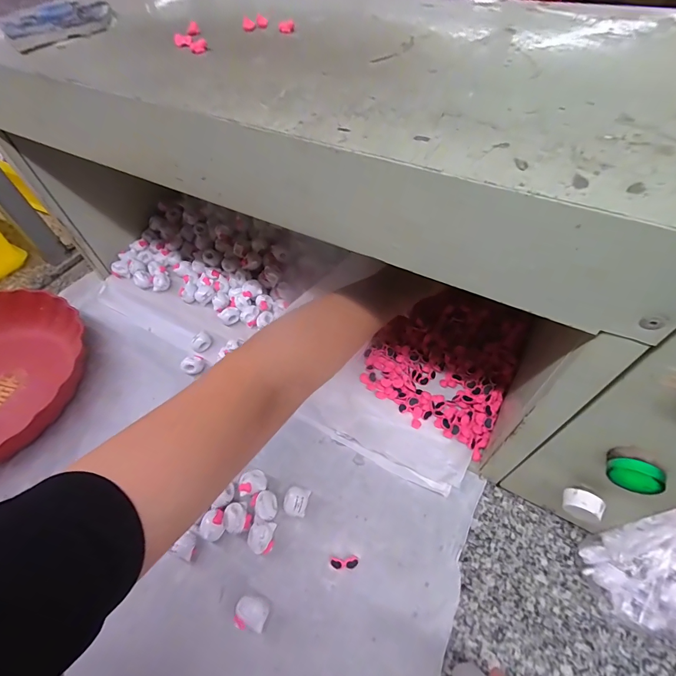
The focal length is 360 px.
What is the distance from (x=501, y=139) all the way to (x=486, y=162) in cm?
2.0

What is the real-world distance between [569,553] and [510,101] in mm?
354

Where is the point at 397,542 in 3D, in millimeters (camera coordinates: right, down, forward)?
(53, 183, 320)

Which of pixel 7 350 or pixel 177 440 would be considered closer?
pixel 177 440

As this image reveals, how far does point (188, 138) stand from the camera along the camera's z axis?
22.3cm

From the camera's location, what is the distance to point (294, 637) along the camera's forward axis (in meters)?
0.284

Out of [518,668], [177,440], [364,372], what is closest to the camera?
[177,440]

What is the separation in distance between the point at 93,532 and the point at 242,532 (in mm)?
185

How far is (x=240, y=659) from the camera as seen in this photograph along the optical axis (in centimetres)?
27.8

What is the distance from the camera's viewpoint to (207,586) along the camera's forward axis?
1.013 feet

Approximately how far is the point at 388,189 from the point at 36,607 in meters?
0.235

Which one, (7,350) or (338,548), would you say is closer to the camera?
(338,548)

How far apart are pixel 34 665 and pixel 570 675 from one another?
342 millimetres

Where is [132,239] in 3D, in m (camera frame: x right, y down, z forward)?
(-0.306, -0.146, 0.534)

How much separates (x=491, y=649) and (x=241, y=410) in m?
0.272

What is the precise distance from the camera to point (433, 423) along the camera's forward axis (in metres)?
0.364

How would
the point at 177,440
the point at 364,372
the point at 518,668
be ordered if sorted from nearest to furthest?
1. the point at 177,440
2. the point at 518,668
3. the point at 364,372

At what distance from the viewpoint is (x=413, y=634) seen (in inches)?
11.15

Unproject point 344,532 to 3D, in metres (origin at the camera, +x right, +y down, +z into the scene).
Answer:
(0.006, 0.178, 0.328)

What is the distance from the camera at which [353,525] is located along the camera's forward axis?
1.085ft

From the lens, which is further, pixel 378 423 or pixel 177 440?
pixel 378 423

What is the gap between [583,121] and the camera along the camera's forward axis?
169mm

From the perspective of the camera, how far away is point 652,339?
0.161 m
